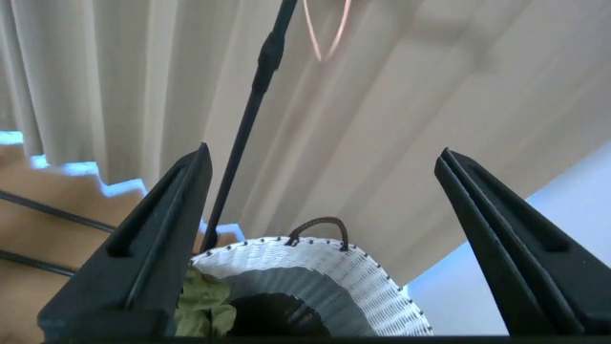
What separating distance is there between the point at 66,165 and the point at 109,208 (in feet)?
0.703

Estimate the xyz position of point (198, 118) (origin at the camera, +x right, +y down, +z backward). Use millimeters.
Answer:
(-294, -153, -863)

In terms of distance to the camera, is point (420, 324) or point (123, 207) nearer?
point (420, 324)

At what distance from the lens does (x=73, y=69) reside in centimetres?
79.3

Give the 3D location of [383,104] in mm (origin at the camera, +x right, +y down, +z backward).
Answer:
(202, -174, -795)

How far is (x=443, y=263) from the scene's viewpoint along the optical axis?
994 millimetres

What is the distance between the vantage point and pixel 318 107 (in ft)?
2.655

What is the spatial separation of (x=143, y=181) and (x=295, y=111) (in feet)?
2.030

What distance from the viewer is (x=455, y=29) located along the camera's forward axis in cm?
66.1

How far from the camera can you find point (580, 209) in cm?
73.0

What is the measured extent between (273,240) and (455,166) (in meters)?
0.504

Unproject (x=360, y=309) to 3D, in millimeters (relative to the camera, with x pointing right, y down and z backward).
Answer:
(141, 339, -775)

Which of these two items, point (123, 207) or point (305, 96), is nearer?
point (305, 96)

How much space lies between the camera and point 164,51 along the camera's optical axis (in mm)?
746

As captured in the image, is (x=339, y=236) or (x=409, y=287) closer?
(x=339, y=236)

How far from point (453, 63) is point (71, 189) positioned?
1.174 m

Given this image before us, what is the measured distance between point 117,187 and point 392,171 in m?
0.916

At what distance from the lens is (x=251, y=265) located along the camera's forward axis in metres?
0.700

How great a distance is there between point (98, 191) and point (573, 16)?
4.416ft

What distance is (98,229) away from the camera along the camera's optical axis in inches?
37.12

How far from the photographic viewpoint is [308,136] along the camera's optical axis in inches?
34.49
